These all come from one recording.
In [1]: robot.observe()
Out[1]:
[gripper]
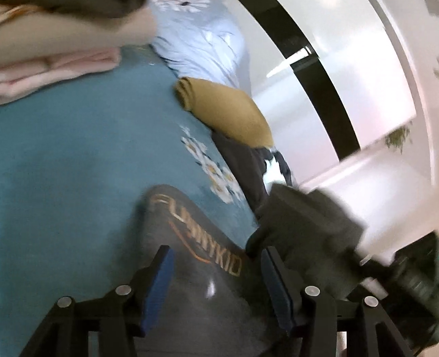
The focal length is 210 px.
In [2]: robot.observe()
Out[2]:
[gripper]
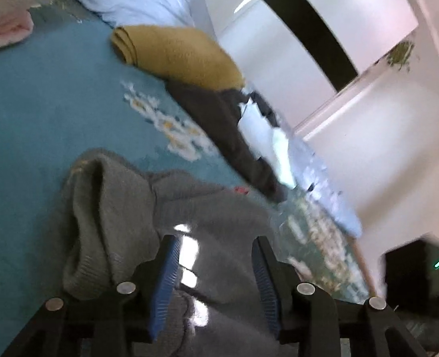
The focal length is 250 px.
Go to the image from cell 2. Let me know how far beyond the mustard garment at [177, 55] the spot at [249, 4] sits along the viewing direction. 94 cm, approximately.
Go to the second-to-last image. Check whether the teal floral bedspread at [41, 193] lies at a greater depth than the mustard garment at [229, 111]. no
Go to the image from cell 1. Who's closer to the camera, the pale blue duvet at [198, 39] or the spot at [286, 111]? That's the pale blue duvet at [198, 39].
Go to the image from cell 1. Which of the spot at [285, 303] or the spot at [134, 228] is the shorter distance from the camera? The spot at [285, 303] is nearer the lens.
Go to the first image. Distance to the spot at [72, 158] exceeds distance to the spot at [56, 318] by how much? Looks like 12 cm.
